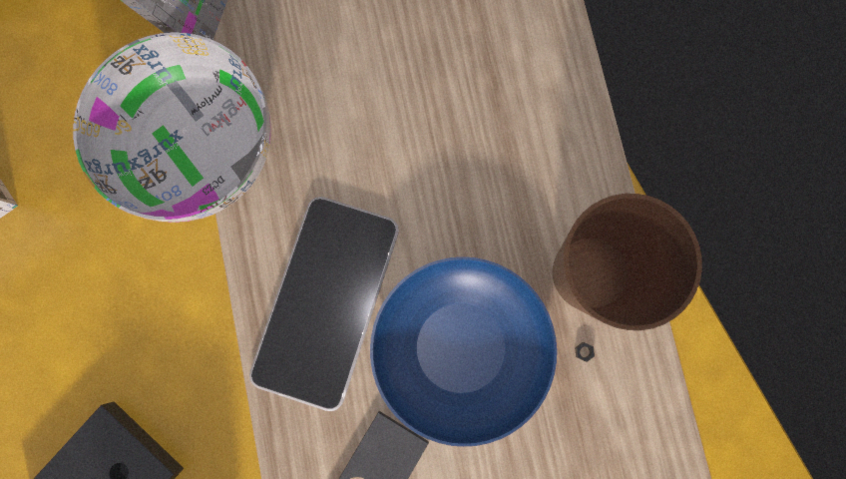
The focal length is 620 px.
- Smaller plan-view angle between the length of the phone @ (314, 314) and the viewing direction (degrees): 20 deg
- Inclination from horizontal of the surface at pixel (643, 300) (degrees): 82 deg
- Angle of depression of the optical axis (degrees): 82 deg
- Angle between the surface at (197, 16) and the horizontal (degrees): 71 deg
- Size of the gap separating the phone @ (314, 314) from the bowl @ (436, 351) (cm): 1.7 cm
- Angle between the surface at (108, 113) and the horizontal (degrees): 66 deg
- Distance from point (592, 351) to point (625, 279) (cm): 6.1 cm
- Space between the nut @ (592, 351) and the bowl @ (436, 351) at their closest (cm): 2.8 cm
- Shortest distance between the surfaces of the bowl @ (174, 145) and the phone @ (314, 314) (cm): 4.4 cm
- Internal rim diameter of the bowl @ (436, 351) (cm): 12.9 cm
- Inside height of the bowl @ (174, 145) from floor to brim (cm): 5.0 cm
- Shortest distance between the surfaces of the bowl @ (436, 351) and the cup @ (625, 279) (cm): 1.6 cm
